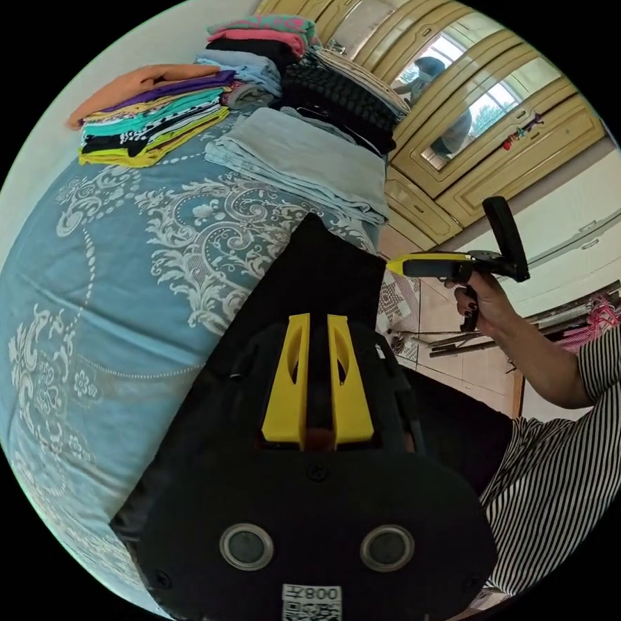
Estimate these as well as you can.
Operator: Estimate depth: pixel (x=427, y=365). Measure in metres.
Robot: Maybe 1.399 metres.
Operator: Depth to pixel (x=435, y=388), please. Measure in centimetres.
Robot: About 35.6 centimetres.
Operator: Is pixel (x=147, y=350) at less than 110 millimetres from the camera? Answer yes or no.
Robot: no
